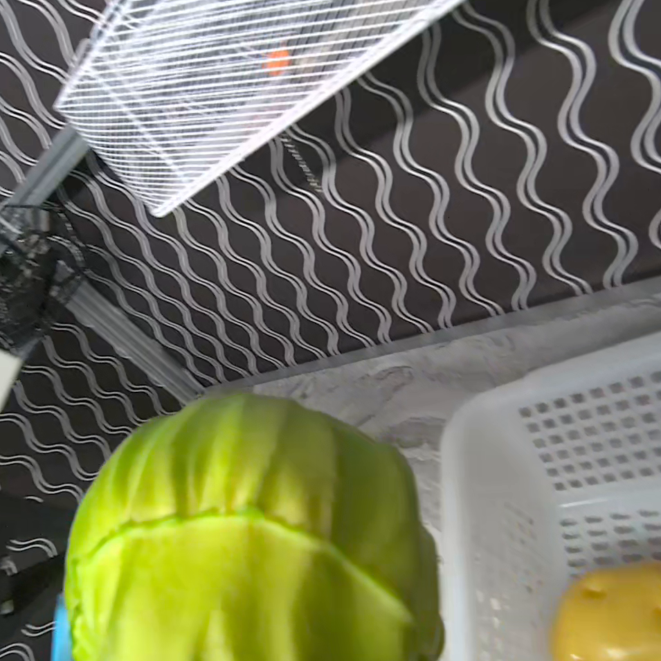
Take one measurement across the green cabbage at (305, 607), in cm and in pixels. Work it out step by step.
True size ~ 6.3 cm
Endpoints: (67, 607), (437, 607)
Size in pixels = 437 - 67 = 370 px
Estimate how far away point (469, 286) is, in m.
0.514
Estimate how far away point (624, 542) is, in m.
0.311
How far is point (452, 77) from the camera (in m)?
0.375
